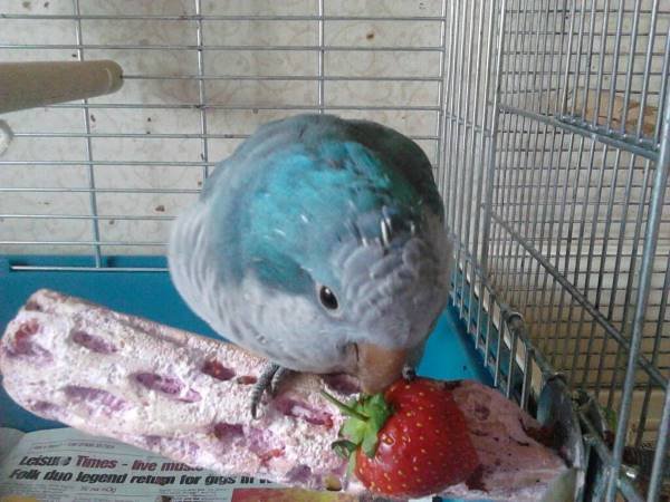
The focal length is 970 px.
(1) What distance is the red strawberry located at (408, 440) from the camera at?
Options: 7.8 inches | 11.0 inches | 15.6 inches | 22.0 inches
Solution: 11.0 inches
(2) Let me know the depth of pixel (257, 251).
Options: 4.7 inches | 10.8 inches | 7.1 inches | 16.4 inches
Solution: 10.8 inches
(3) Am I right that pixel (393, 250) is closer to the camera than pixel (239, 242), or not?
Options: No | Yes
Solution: Yes
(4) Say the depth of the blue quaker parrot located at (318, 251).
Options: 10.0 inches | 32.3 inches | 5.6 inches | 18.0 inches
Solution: 10.0 inches
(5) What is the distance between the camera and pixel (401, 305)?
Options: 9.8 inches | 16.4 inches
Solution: 9.8 inches
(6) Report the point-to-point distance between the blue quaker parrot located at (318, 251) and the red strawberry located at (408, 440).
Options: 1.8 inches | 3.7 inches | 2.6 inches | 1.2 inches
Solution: 2.6 inches
